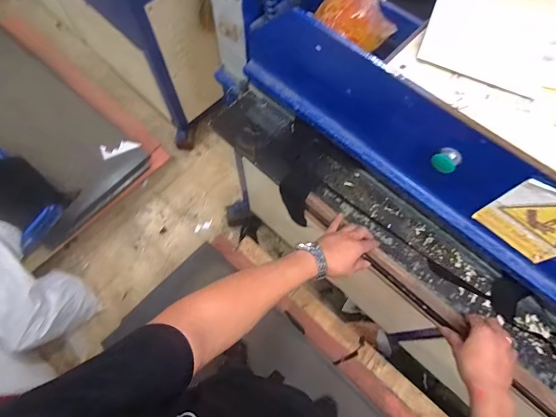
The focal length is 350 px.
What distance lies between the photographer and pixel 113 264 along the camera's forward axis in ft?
5.988

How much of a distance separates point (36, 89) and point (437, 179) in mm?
2267

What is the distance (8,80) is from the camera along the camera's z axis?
76.70 inches

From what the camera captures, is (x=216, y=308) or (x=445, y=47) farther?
(x=445, y=47)

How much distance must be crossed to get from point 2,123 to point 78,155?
0.454 m

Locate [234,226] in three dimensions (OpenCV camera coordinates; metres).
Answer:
(-0.232, 0.092, 1.843)

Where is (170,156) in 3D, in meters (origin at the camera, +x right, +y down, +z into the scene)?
(-0.616, -0.297, 1.955)

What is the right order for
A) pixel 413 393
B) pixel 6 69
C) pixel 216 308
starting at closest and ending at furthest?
pixel 216 308 → pixel 413 393 → pixel 6 69

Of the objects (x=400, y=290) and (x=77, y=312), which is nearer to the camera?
(x=400, y=290)

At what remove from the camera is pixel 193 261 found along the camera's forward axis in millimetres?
1563

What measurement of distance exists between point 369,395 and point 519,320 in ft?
3.262

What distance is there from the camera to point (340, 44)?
0.596 meters

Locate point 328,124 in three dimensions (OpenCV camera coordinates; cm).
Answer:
(10.9, -18.3, 74.8)

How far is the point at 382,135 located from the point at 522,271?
35.0 centimetres

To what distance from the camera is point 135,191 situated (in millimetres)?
1885

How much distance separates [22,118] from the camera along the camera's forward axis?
1.988m

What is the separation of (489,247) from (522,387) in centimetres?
24.6

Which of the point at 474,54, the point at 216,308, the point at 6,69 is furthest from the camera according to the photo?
the point at 6,69

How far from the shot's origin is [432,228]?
742mm

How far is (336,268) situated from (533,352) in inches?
15.71

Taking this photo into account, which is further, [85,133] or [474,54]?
[85,133]

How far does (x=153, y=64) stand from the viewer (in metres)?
1.550

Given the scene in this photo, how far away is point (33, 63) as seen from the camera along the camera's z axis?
1.968m
